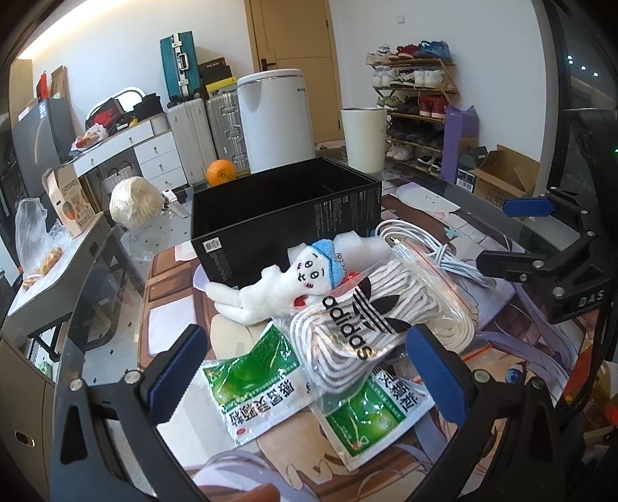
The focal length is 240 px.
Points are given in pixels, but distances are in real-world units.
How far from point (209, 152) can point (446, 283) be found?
1.940m

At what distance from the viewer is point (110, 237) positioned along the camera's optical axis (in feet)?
1.273

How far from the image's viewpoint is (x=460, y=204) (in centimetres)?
31.3

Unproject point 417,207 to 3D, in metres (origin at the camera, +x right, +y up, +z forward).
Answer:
(0.157, 0.070, 0.309)

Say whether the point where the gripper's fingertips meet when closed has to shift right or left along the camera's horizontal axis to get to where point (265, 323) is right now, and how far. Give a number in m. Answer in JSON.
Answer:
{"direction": "left", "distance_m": 0.035}

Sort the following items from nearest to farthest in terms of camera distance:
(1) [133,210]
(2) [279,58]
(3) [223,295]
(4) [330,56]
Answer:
1. (3) [223,295]
2. (1) [133,210]
3. (2) [279,58]
4. (4) [330,56]

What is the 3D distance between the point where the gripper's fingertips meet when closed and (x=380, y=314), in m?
0.043

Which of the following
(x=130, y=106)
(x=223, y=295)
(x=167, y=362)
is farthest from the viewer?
(x=130, y=106)

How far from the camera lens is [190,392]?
0.460 feet

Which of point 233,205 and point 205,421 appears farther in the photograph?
point 233,205

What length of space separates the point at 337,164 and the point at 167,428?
0.310m

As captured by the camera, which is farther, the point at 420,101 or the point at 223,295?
the point at 420,101

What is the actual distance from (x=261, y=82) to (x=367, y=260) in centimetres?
35.8

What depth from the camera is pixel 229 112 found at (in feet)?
4.996

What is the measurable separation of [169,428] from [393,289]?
0.620ft

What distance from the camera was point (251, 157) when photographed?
17.47 inches

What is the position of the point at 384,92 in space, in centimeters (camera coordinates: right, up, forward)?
(62.1, 133.3, 151.9)

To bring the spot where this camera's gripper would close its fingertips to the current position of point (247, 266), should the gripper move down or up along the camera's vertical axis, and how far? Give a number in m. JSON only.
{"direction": "up", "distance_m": 0.027}

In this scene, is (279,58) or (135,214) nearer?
(135,214)

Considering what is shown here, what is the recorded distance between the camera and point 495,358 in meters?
0.128

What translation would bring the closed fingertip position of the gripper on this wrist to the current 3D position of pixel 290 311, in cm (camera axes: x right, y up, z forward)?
(-1.3, -0.7, 4.7)

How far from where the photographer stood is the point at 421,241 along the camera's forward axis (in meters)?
0.217

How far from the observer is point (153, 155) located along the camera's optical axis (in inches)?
57.20

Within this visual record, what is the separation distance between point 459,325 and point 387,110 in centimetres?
186.6

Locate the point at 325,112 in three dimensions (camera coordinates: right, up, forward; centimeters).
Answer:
(19.9, 162.3, 231.2)

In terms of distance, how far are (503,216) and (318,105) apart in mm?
2528

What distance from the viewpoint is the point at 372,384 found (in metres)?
0.126
